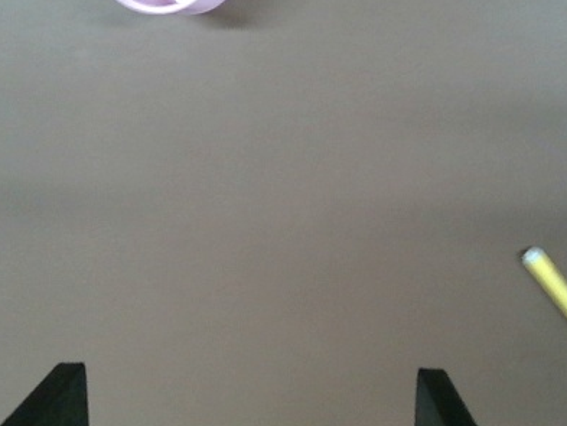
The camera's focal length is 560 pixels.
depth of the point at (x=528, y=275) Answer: 0.516 m.
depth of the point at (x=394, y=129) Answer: 0.483 m.
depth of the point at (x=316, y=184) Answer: 0.503 m.
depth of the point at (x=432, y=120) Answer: 0.478 m.
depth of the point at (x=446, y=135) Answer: 0.481 m.
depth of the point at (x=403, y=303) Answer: 0.534 m.
